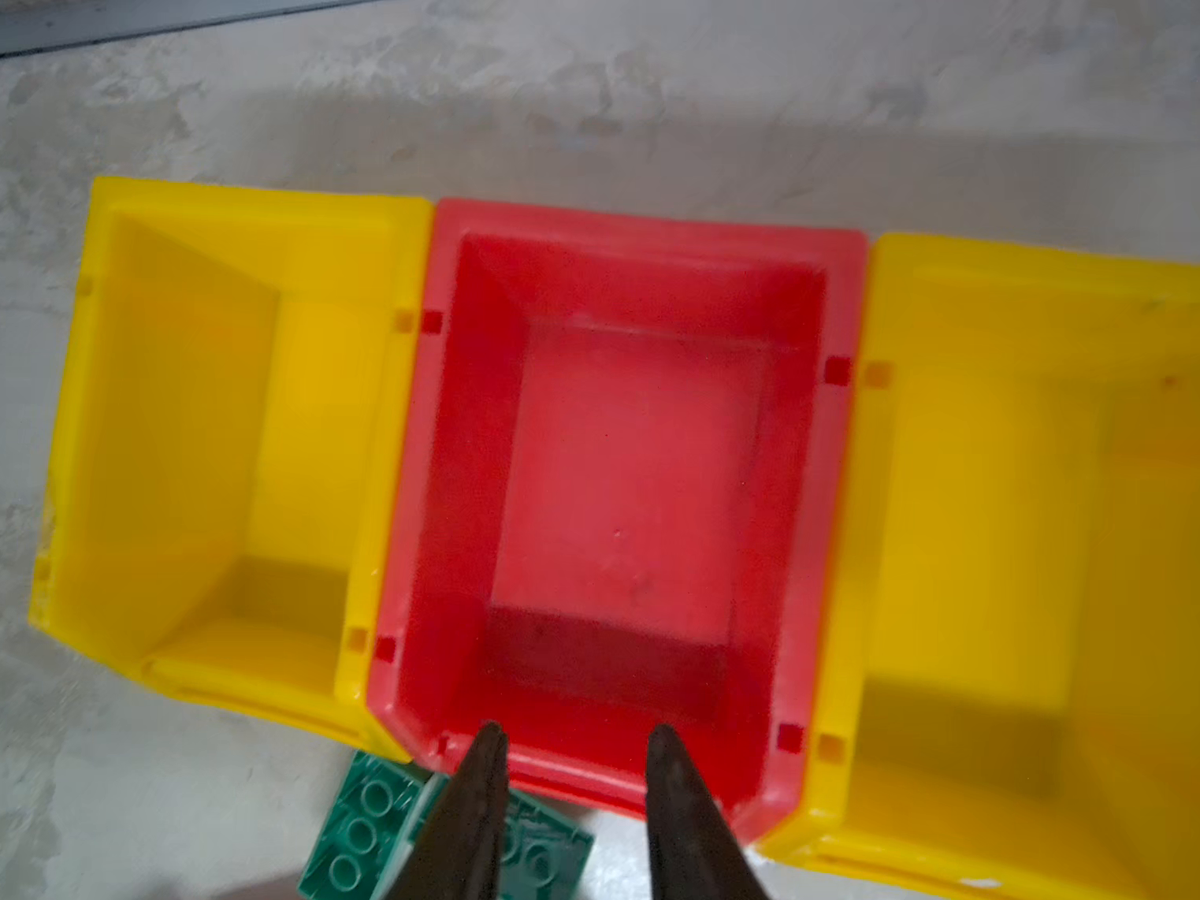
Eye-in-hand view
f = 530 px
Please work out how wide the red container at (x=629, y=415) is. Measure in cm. About 11.7 centimetres, judging by the image.
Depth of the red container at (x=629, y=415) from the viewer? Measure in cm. The depth is 21.4 centimetres.
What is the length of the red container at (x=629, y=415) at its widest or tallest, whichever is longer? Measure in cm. That's around 17.6 centimetres.
